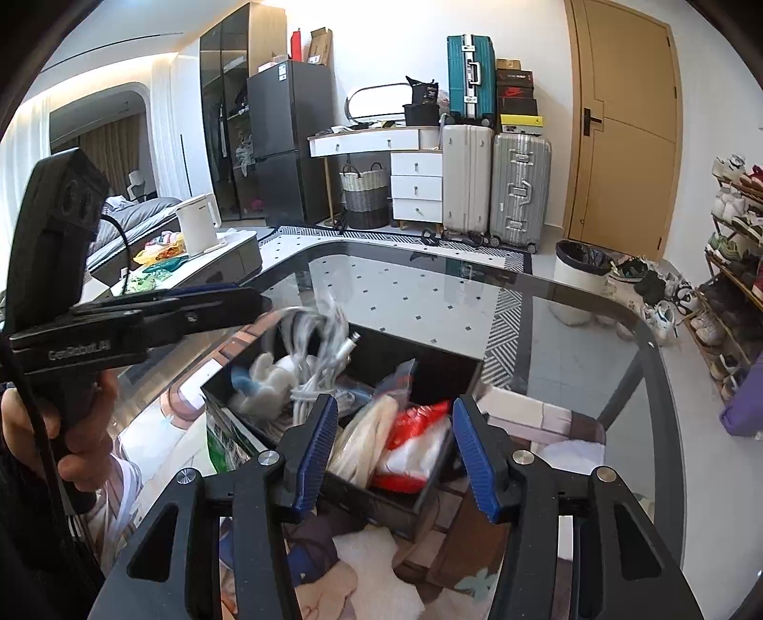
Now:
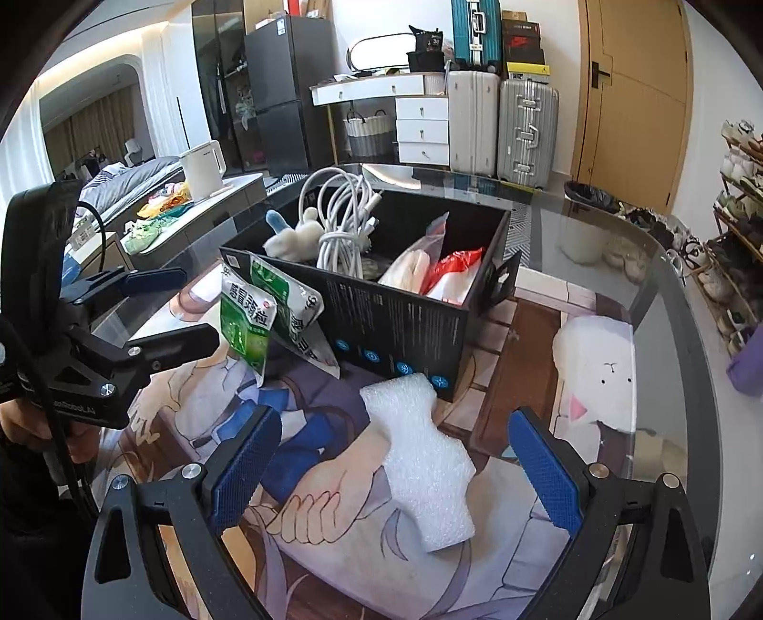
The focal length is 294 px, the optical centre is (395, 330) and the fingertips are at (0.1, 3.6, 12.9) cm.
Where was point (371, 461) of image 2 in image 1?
[343, 587]
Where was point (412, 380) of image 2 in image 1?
[376, 535]
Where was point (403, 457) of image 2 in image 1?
[365, 597]
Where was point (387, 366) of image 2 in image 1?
[358, 515]
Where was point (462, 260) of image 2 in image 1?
[427, 417]
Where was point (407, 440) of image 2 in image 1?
[369, 583]
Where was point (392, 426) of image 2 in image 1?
[357, 570]
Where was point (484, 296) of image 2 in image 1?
[445, 469]
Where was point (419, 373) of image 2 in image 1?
[384, 526]
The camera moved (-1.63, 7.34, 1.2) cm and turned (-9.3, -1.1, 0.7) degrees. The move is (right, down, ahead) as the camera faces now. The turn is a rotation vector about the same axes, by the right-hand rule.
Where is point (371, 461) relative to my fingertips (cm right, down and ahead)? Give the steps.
In image 1: (343, 587)
Lens distortion: too large to triangulate
Estimated depth ≈ 14.7 cm
Right of the camera ≈ -1.3 cm
Down from the camera ≈ 7.1 cm
From the fingertips = (right, down, depth) - fingertips = (-1.3, 7.1, 14.7) - (0.1, 3.6, 12.9) = (-1.4, 3.5, 1.8) cm
Between the fingers? no
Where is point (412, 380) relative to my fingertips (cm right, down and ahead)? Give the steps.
In image 1: (376, 535)
Lens distortion: too large to triangulate
Estimated depth ≈ 15.6 cm
Right of the camera = (x - centre x) × depth / focal length = (412 - 395) × 15.6 / 294 = 0.9 cm
Down from the camera = (y - centre y) × depth / focal length = (380 - 330) × 15.6 / 294 = 2.7 cm
From the fingertips = (right, down, depth) - fingertips = (0.9, 2.7, 15.6) - (0.1, 3.6, 12.9) = (0.8, -0.9, 2.7) cm
Between the fingers? no
